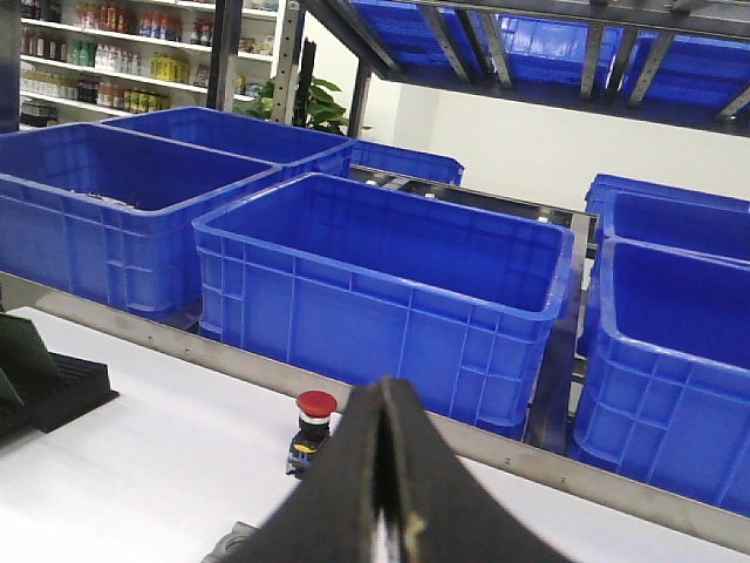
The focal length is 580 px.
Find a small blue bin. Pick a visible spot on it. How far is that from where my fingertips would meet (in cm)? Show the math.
Where the fingertips would meet: pixel (386, 426), depth: about 11.7 cm
Small blue bin: pixel (353, 282), depth: about 62.5 cm
Forward = object depth - fingertip depth = 62.5 - 11.7 = 50.8 cm
Right of the fingertips: about -2.3 cm
Down from the fingertips: about -1.7 cm
Distance = sqrt(forward^2 + right^2 + down^2) = sqrt(50.8^2 + (-2.3)^2 + (-1.7)^2) = 50.9 cm
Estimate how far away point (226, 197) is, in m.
0.817
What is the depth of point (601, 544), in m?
0.529
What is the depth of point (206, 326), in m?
0.726
